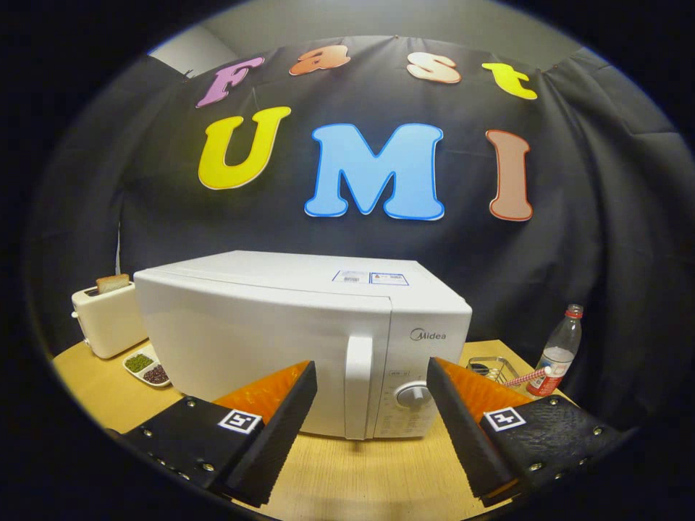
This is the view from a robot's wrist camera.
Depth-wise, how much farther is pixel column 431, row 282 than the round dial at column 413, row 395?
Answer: About 0.069 meters.
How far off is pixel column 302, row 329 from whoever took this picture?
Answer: The camera is 0.176 meters from pixel column 302, row 329.
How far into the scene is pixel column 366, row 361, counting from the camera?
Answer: It's about 0.159 meters away.
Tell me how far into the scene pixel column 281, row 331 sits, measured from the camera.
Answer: About 0.178 meters from the camera.
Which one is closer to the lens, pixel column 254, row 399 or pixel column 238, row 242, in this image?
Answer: Pixel column 254, row 399 is closest.
